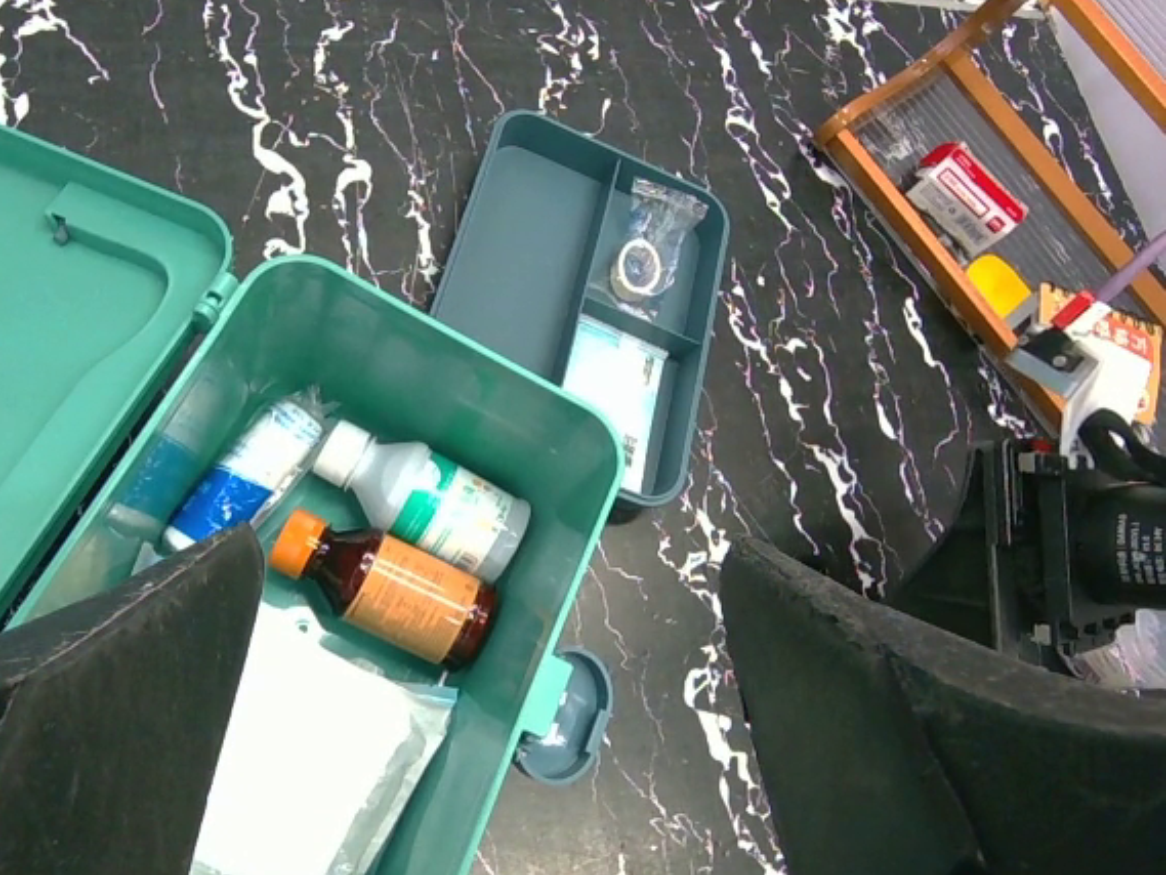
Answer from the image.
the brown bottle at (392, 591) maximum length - 4.0 inches
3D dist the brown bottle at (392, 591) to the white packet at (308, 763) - 3.2 inches
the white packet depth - 11.4 inches
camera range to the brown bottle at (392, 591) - 13.6 inches
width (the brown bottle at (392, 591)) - 1.6 inches
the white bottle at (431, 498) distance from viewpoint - 14.3 inches
